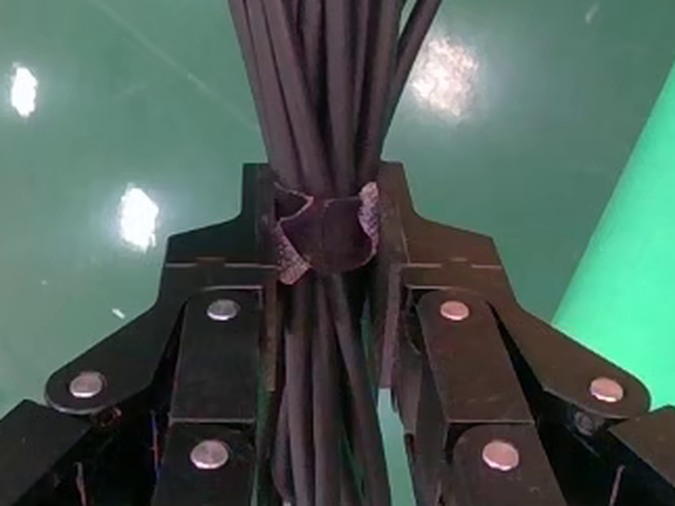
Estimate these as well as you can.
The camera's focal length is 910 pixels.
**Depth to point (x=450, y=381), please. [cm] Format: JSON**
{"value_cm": 11.2}

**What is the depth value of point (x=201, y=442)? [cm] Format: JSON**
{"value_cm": 9.9}

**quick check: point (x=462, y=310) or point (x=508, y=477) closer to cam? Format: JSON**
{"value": "point (x=508, y=477)"}

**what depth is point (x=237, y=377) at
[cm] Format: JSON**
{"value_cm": 11.0}

